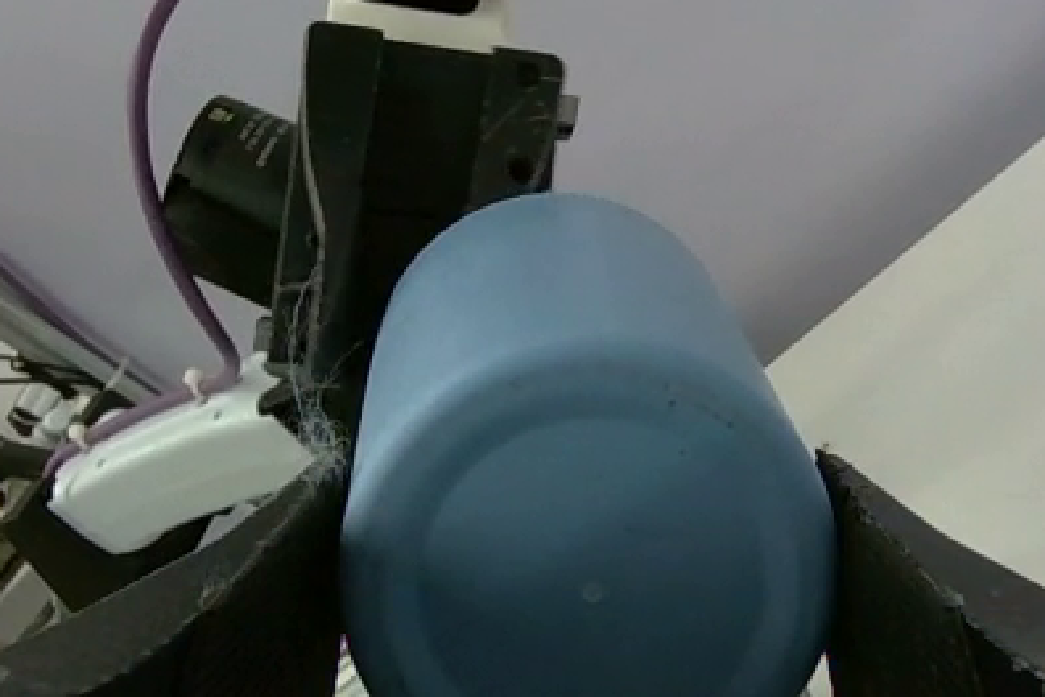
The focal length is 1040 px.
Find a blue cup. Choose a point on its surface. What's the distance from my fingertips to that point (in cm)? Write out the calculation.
Where the fingertips would meet: pixel (586, 484), depth: about 14.9 cm
Blue cup: pixel (579, 550), depth: about 12.0 cm
Forward = object depth - fingertip depth = 12.0 - 14.9 = -2.9 cm
Right of the fingertips: about 0.0 cm
Down from the fingertips: about 0.4 cm
Total distance = sqrt(forward^2 + right^2 + down^2) = sqrt((-2.9)^2 + 0.0^2 + 0.4^2) = 2.9 cm
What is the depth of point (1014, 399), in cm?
60.1
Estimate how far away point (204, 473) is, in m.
0.505
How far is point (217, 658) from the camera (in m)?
0.090
